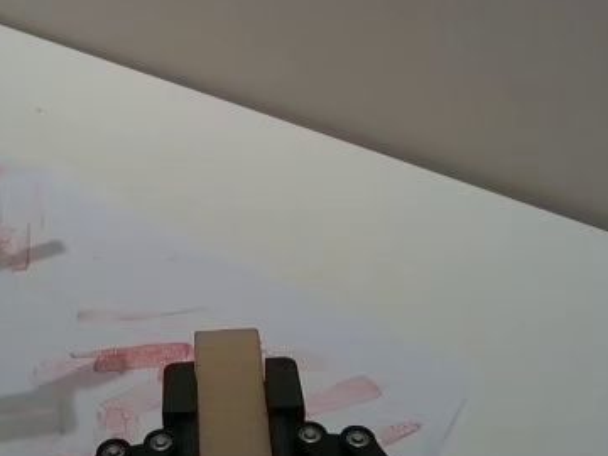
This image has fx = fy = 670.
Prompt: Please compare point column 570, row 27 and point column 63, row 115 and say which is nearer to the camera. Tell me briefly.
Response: Point column 570, row 27 is closest.

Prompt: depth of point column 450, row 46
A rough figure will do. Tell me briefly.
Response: Maybe 15 inches.

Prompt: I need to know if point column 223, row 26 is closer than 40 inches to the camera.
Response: Yes.

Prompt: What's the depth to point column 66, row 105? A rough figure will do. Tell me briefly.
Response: Roughly 17 inches from the viewpoint.

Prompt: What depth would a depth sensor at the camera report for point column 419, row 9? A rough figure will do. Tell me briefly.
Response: Roughly 15 inches from the viewpoint.

